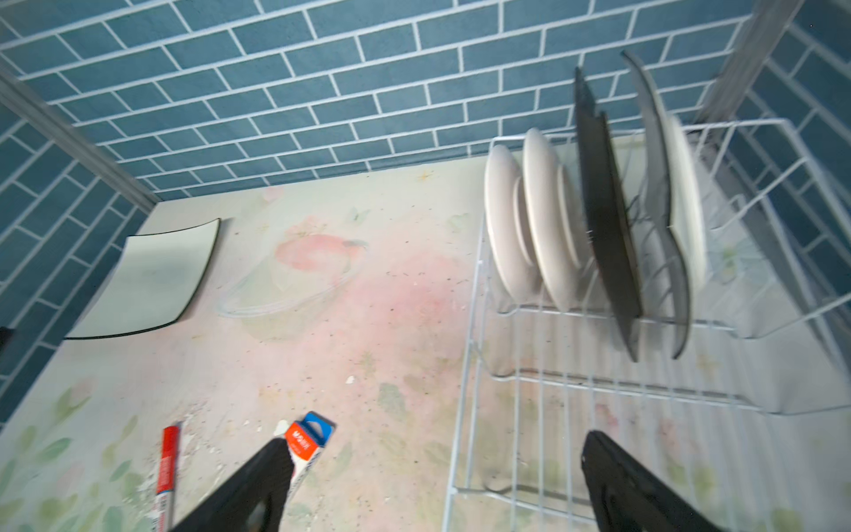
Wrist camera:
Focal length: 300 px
How far must I translate sideways so my jaws align with the dish rack at <734, 418>?
A) 31 cm right
B) 31 cm left
-> A
Distance between end-effector fingertips and the pale-backed plate at <509, 235>?
A) 13 cm
B) 25 cm
-> B
What distance along the pointing axis separates the jaws from the dish rack at <734, 418>?
A) 24 cm
B) 38 cm
C) 15 cm
-> C
